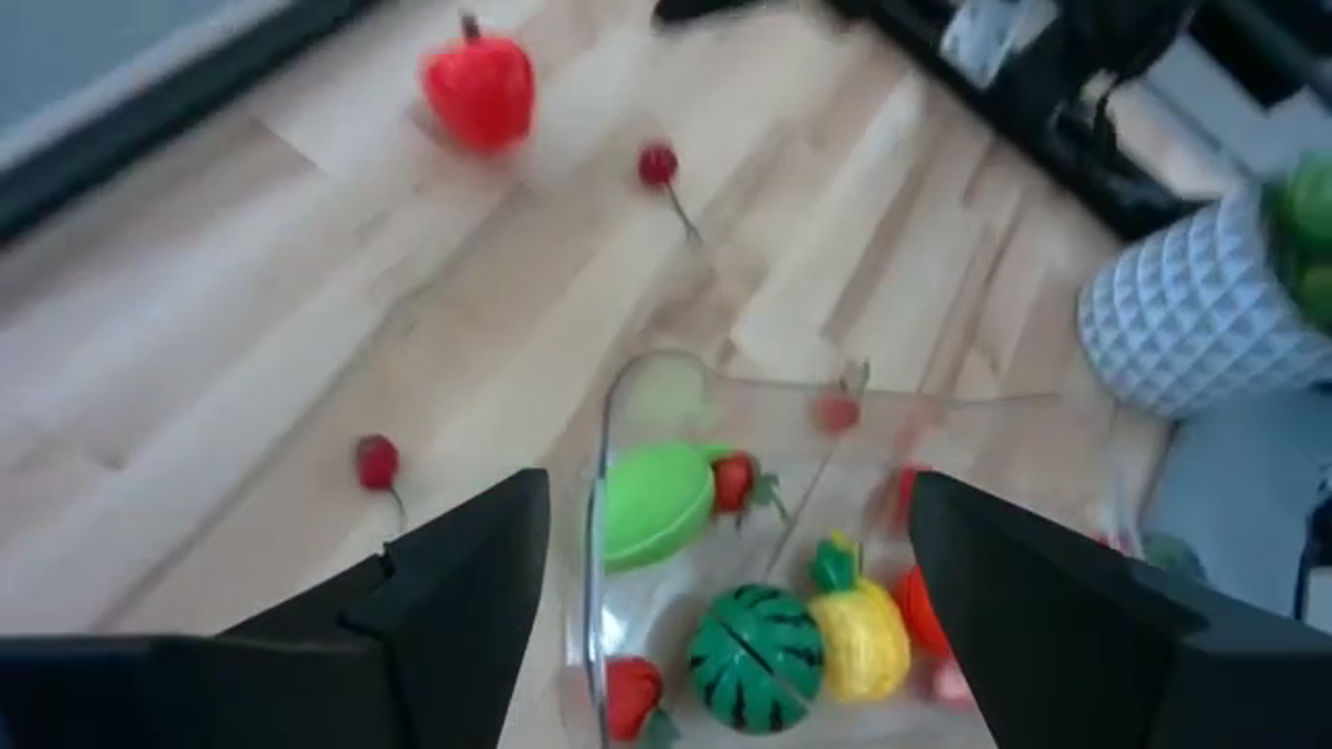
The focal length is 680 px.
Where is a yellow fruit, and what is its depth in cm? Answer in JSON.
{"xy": [858, 637], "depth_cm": 31.4}
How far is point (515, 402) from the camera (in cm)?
33.6
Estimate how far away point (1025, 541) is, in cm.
7.8
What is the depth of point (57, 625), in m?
0.246
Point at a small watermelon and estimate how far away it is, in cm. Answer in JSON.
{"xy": [758, 656], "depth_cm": 27.6}
